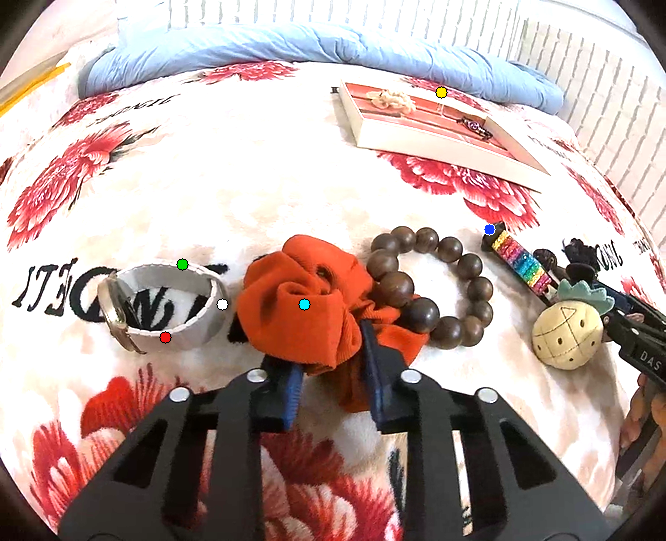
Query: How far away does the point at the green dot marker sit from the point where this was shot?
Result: Roughly 127 millimeters
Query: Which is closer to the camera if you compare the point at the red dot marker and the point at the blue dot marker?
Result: The point at the red dot marker
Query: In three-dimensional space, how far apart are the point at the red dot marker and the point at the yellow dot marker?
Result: Roughly 819 millimeters
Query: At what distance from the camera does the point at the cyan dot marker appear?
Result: Roughly 89 millimeters
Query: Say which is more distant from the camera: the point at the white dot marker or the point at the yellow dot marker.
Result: The point at the yellow dot marker
